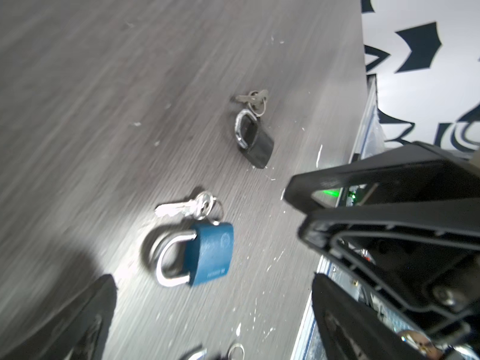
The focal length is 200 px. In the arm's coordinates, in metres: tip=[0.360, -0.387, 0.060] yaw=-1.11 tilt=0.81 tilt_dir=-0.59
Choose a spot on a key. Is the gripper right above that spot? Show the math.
Key: pixel (197, 208)
Where the gripper would land: (166, 256)
Error right in the image ~ 0.027 m
Error up in the image ~ 0.022 m
Image right, in the arm's axes = (cos(yaw), sin(yaw)) = (cos(-1.11), sin(-1.11)) = (0.445, -0.896)
Image up, in the arm's axes = (-sin(yaw), cos(yaw)) = (0.896, 0.445)
Move = error right * image right + error up * image up = 0.027 * (0.445, -0.896) + 0.022 * (0.896, 0.445) = (0.032, -0.014) m
Target = tip + move = (0.360, -0.387) + (0.032, -0.014) = (0.392, -0.401) m
Length of the move = sqrt(0.032**2 + (-0.014)**2) = 0.035 m
Lined up (within 0.02 m)? 0.035 >= 0.02, so no
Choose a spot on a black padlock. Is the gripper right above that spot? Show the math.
Black padlock: pixel (255, 144)
Where the gripper would land: (166, 256)
Error right in the image ~ 0.078 m
Error up in the image ~ 0.064 m
Image right, in the arm's axes = (cos(yaw), sin(yaw)) = (cos(-1.11), sin(-1.11)) = (0.445, -0.896)
Image up, in the arm's axes = (-sin(yaw), cos(yaw)) = (0.896, 0.445)
Move = error right * image right + error up * image up = 0.078 * (0.445, -0.896) + 0.064 * (0.896, 0.445) = (0.092, -0.041) m
Target = tip + move = (0.360, -0.387) + (0.092, -0.041) = (0.452, -0.428) m
Length of the move = sqrt(0.092**2 + (-0.041)**2) = 0.101 m
Lined up (within 0.02 m)? 0.101 >= 0.02, so no
